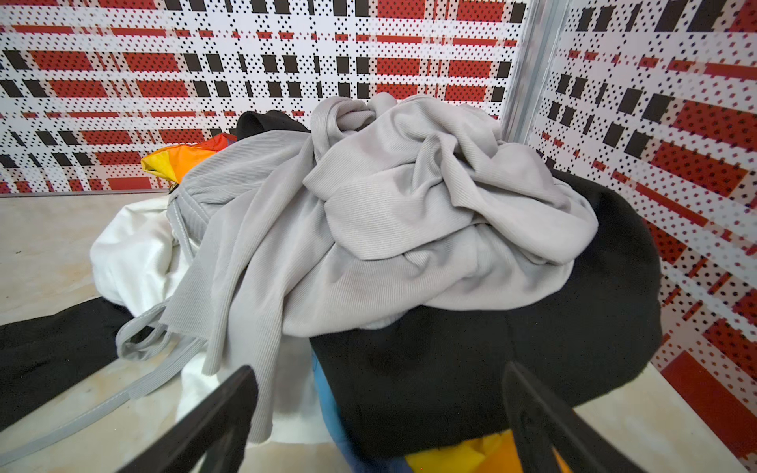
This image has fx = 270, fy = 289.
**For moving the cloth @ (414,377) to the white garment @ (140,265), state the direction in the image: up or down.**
Up

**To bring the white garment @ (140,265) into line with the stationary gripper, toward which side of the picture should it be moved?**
Right

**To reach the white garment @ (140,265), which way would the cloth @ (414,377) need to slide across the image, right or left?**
Left

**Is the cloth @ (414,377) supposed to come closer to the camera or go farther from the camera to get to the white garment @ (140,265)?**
Farther

